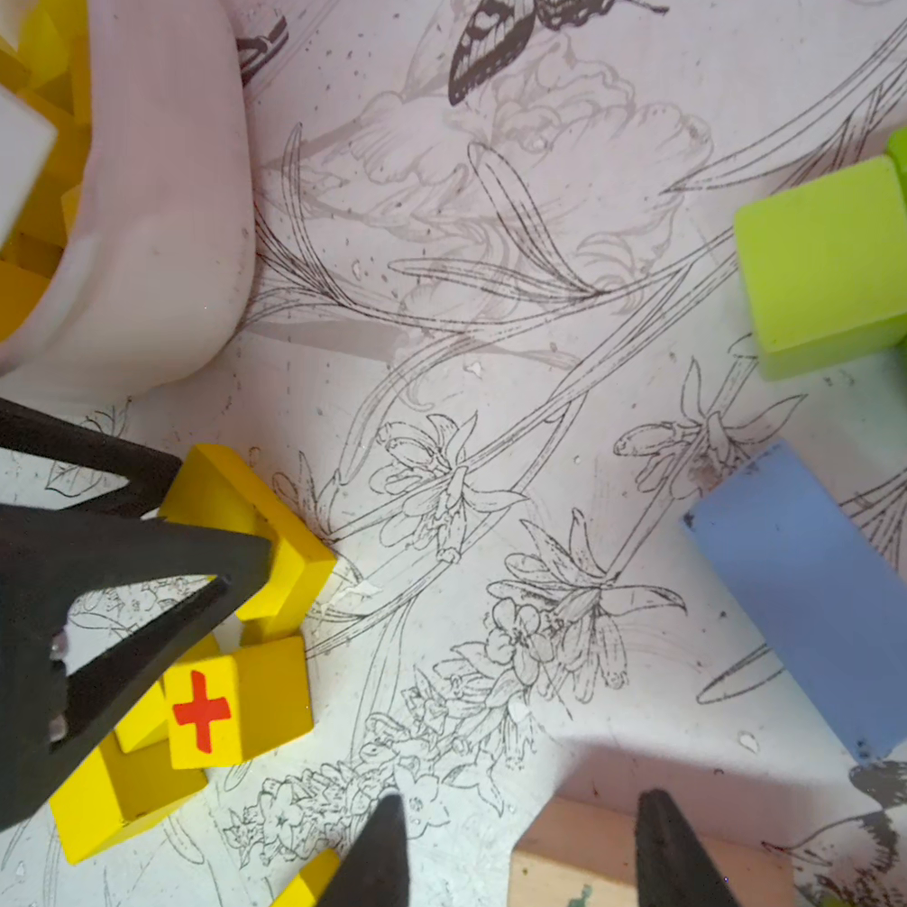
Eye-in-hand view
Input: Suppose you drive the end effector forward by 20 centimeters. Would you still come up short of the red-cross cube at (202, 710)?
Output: No.
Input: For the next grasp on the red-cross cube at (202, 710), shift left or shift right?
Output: left
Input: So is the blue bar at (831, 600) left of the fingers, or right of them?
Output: right
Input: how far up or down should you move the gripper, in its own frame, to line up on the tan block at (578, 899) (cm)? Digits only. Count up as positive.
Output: -4.6
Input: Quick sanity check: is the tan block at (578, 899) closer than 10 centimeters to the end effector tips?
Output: Yes.
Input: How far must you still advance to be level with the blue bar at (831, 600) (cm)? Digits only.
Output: 4.3
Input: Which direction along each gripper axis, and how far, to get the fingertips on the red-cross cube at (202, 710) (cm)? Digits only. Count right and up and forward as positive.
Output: -9.2, -4.5, 6.6
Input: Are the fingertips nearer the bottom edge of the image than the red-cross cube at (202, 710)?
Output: Yes.
